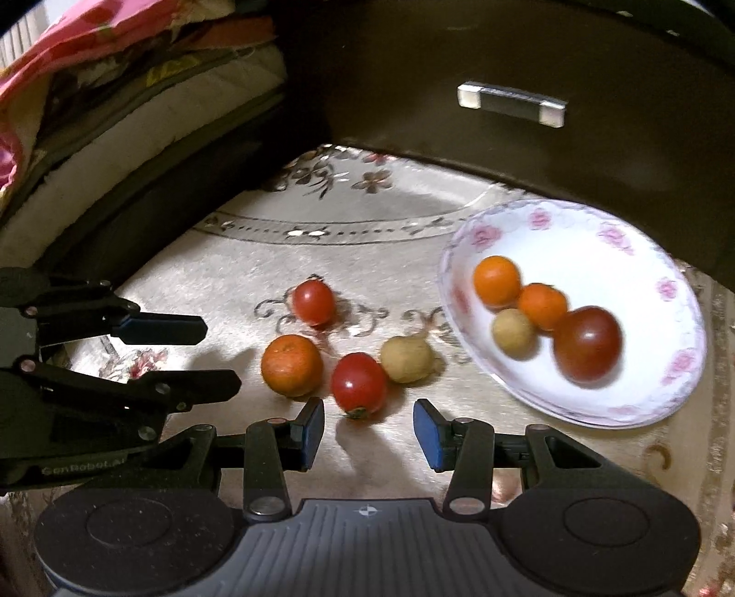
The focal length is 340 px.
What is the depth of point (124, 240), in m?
0.27
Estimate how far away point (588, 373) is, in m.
0.14
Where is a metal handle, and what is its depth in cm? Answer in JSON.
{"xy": [510, 104], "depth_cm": 21.0}
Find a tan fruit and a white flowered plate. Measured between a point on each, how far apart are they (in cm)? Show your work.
Tan fruit: at (407, 359), depth ≈ 17.4 cm
White flowered plate: at (643, 257), depth ≈ 18.5 cm
Difference in the image plane ≈ 19.2 cm
Depth difference = 18.5 − 17.4 = 1.1 cm
Total distance = √(difference in the image plane² + depth difference²) = √(19.2² + 1.1²) = 19.2 cm
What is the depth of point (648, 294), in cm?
17.7
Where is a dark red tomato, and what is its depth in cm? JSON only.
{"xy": [587, 345], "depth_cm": 14.2}
